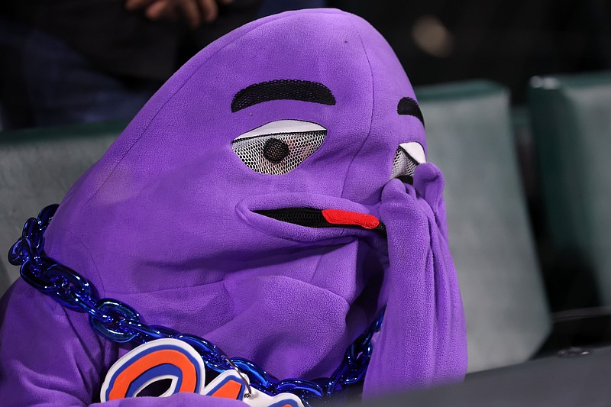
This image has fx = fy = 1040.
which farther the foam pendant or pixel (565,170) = Pixel (565,170).
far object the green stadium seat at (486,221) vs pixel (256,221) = The green stadium seat at (486,221).
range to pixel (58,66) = 1.7 m.
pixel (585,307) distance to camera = 2.2 m.
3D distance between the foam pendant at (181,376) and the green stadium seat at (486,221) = 1.0 m.
